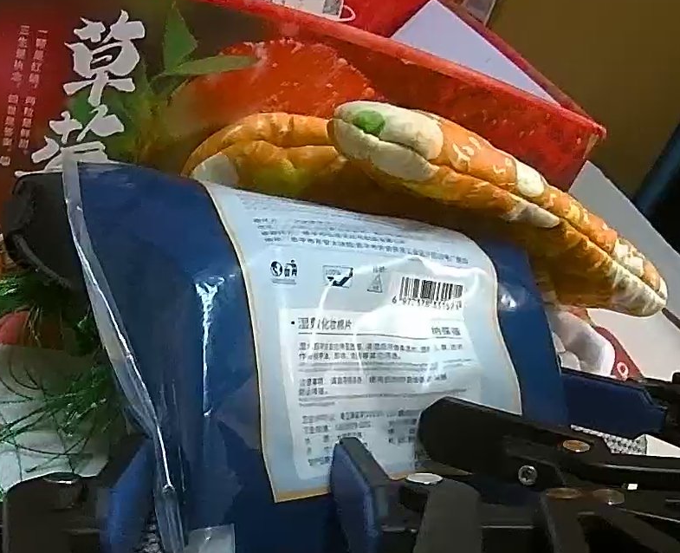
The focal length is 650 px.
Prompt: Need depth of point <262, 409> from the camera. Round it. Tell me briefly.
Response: It's 15 centimeters away.

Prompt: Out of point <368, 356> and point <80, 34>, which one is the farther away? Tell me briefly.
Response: Point <80, 34> is farther.

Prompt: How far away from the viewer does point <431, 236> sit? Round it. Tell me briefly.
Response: The camera is 21 centimeters from point <431, 236>.

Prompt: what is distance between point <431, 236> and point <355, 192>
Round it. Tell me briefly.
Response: I get 3 centimeters.

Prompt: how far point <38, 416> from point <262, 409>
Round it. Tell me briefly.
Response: Estimated: 10 centimeters.

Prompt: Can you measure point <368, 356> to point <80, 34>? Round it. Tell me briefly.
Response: Just about 16 centimeters.

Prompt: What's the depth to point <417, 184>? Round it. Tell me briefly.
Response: Somewhere near 21 centimeters.

